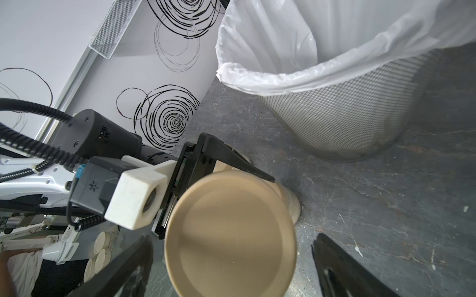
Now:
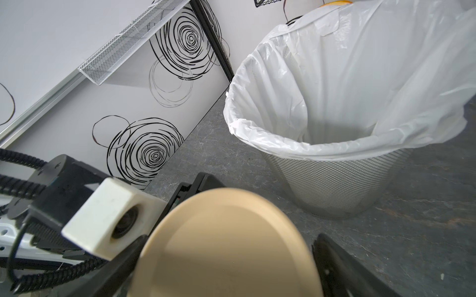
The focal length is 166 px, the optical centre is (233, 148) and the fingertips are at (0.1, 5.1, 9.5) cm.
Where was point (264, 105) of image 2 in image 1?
[263, 46]
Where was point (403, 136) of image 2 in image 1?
[388, 41]
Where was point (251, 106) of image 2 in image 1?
[244, 49]
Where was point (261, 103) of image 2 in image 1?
[259, 45]
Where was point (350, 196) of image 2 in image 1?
[357, 133]
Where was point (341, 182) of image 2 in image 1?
[338, 116]
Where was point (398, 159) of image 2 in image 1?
[402, 77]
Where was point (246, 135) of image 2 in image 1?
[230, 78]
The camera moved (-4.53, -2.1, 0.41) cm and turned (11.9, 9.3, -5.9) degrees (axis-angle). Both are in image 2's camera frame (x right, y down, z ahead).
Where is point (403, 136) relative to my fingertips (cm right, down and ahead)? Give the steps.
Same point in image 1: (388, 41)
Lens distortion: small
Corrected for the turn = (388, 41) rotated by (-11.9, -9.3, 5.9) degrees = (340, 105)
Parallax in x = 340 - 403 = -63 px
Pixels from centre = 340 - 233 = 107 px
Depth = (focal length * move right - pixels from centre * move ahead) / parallax = (166 * (-4.53) - 107 * 0.41) / (-63) = (-751.98 - 43.87) / (-63) = -795.85 / (-63) = 12.6 cm
Right of the camera = (x - centre x) * depth / focal length = (403 - 233) * 12.6 / 166 = 12.9 cm
Down from the camera = (y - centre y) * depth / focal length = (136 - 148) * 12.6 / 166 = -0.9 cm
Offset = (right, down, depth) - fingertips = (12.9, -0.9, 12.6) - (0.1, 5.1, 9.5) = (12.8, -6.0, 3.1) cm
If I closed now, would that point be between the fingertips? no
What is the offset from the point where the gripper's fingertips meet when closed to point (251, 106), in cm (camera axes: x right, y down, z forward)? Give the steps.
Same point in image 1: (244, 49)
Lens distortion: small
Corrected for the turn = (244, 49) rotated by (-11.9, -9.3, 5.9) degrees = (225, 91)
Parallax in x = 225 - 251 = -26 px
Pixels from centre = 225 - 233 = -8 px
Depth = (focal length * move right - pixels from centre * move ahead) / parallax = (166 * (-4.53) - (-8) * 0.41) / (-26) = (-751.98 - (-3.28)) / (-26) = -748.7 / (-26) = 28.8 cm
Right of the camera ~ 3.2 cm
Down from the camera ~ -6.7 cm
Offset = (right, down, depth) - fingertips = (3.2, -6.7, 28.8) - (0.1, 5.1, 9.5) = (3.1, -11.8, 19.3) cm
If I closed now, would that point be between the fingertips? no
